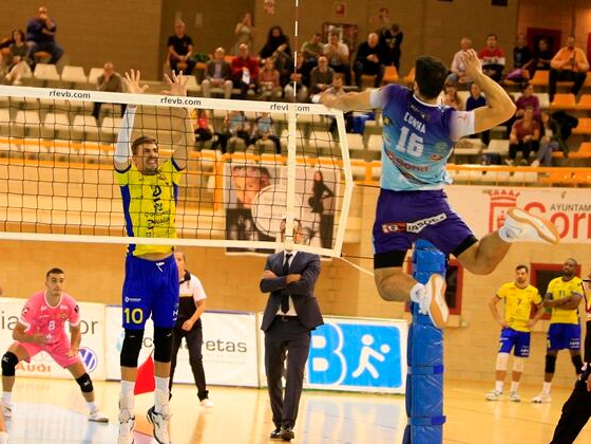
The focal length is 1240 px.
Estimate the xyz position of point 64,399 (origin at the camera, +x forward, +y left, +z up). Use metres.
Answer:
(16.07, 3.00, -2.30)

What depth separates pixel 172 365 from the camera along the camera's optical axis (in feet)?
46.5

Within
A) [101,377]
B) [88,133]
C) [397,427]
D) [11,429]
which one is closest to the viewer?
[11,429]

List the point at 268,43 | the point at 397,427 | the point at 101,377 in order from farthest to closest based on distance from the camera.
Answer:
the point at 268,43 > the point at 101,377 > the point at 397,427

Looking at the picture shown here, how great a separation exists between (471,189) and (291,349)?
1196 cm

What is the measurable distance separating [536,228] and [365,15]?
25319 millimetres

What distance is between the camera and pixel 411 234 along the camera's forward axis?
9.44m

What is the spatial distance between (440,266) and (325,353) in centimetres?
1126

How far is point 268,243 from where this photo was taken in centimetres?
1013

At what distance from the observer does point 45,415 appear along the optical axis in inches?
539

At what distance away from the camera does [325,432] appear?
547 inches

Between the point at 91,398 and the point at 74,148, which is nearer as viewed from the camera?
the point at 91,398

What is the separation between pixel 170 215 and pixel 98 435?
9.37 ft

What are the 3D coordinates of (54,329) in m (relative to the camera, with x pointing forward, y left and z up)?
(14.04, 2.74, -1.22)

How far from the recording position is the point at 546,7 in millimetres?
36624

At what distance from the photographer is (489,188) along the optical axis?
951 inches

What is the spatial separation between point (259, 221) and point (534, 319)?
508cm

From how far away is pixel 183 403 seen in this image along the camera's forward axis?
54.8ft

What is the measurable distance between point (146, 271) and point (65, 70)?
17362mm

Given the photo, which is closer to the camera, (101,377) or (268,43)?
(101,377)

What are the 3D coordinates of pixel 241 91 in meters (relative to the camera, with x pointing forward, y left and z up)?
(25.68, 1.12, 2.69)

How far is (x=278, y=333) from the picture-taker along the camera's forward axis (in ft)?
42.7

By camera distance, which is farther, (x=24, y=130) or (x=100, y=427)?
(x=24, y=130)
